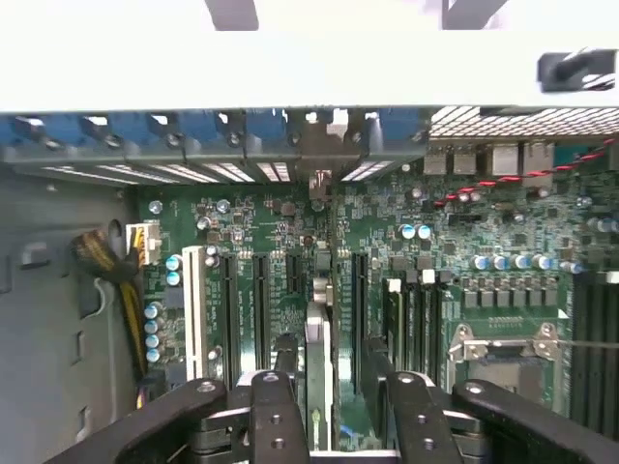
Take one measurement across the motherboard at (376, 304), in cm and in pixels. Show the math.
Real size ≈ 27.1 cm
Opposite edges: (145, 329), (573, 284)
Size in pixels = √((573 - 145)² + (329 - 284)²) = 430 px
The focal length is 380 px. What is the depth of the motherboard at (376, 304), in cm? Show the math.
Depth = focal length · real size / size in pixels = 380 · 27.1 / 430 = 23.9 cm
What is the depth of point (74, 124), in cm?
11.3
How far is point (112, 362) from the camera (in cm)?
21.1
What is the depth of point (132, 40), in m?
0.08
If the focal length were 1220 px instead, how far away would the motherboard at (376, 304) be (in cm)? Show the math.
Depth = focal length · real size / size in pixels = 1220 · 27.1 / 430 = 76.9 cm
